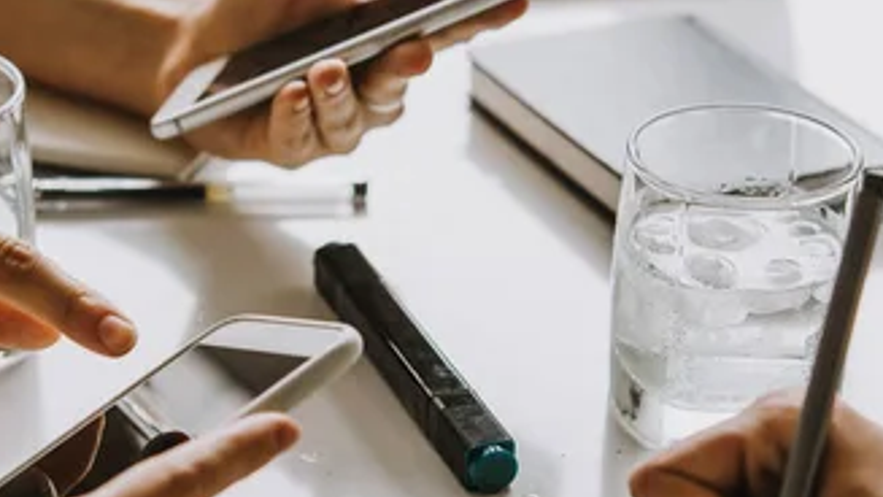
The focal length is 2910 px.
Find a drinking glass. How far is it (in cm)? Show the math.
Location: (722, 263)
Opposite edges: (660, 447), (773, 109)
Apparent size = sqrt((773 - 660)**2 + (447 - 109)**2) = 356 px
Actual size ~ 10.6 cm
Depth = focal length * actual size / apparent size = 2910 * 10.6 / 356 = 86.6 cm
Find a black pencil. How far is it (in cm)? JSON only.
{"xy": [819, 398], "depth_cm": 75.5}
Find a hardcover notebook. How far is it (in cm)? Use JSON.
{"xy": [47, 112], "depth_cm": 103.7}
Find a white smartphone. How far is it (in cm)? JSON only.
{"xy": [373, 28], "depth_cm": 96.0}
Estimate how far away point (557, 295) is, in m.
0.944
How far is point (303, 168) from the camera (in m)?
1.012
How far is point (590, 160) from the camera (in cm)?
97.6
